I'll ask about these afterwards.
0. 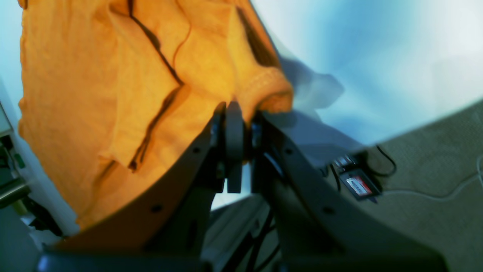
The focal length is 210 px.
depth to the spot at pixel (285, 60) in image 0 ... 11.2cm.
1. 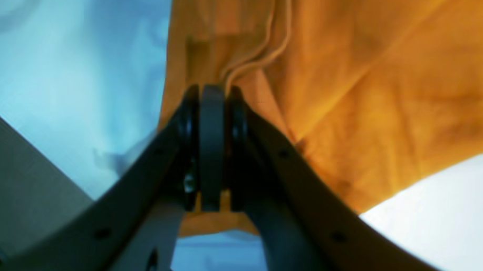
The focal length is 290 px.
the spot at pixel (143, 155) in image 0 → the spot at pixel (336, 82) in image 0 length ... 17.9cm.
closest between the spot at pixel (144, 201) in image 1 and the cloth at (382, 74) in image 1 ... The spot at pixel (144, 201) in image 1.
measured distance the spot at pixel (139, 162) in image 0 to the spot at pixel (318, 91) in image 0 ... 18.2cm.
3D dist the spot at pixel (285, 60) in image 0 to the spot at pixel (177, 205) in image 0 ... 9.2cm.
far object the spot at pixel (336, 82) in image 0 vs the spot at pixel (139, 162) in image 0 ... The spot at pixel (139, 162) in image 0.
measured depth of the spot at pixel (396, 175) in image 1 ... 16.1cm.
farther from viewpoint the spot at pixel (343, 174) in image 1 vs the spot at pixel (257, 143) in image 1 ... The spot at pixel (343, 174) in image 1.
